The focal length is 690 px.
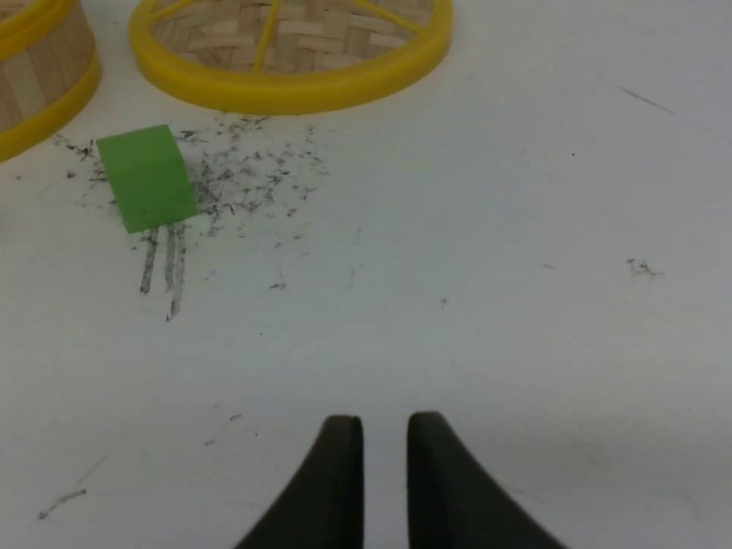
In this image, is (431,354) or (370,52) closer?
(431,354)

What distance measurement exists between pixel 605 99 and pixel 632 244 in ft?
0.435

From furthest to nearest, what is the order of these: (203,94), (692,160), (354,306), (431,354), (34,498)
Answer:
1. (203,94)
2. (692,160)
3. (354,306)
4. (431,354)
5. (34,498)

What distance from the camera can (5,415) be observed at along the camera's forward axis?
0.256 meters

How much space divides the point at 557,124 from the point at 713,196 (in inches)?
3.66

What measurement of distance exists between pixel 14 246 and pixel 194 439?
0.151m

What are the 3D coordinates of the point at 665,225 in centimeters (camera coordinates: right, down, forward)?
(14.1, -2.3, 33.0)

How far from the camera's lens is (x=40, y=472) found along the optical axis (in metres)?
0.238

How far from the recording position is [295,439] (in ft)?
0.808

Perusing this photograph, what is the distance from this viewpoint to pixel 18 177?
369 mm

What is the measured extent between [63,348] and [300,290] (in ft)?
0.325

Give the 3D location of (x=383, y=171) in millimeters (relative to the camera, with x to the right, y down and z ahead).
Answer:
(9, -55, 367)

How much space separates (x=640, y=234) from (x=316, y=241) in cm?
15.1

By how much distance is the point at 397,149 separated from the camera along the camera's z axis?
15.01 inches

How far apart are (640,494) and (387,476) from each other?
83mm

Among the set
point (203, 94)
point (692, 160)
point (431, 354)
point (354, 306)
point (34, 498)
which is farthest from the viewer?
point (203, 94)

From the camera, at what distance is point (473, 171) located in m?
0.365

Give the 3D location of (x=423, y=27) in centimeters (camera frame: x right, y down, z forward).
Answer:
(3.7, -15.8, 44.7)

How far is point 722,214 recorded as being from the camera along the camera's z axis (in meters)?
0.335

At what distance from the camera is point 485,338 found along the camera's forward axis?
0.919 feet

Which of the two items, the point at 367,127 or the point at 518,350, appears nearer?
the point at 518,350

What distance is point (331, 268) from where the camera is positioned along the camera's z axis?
0.312 metres
